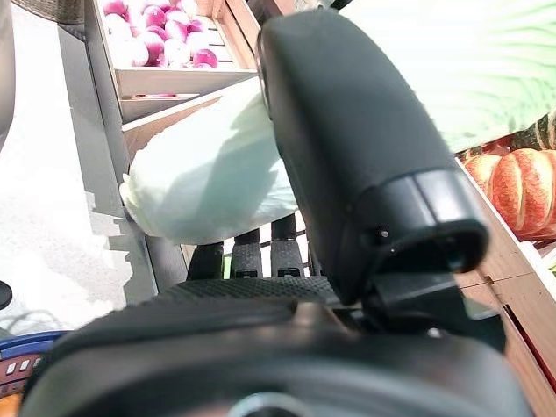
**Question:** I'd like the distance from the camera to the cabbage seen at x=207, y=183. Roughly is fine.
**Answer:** approximately 0.12 meters

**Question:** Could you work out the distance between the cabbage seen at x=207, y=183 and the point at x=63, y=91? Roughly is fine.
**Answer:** approximately 1.15 meters

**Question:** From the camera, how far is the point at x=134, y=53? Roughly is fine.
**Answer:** approximately 0.54 meters

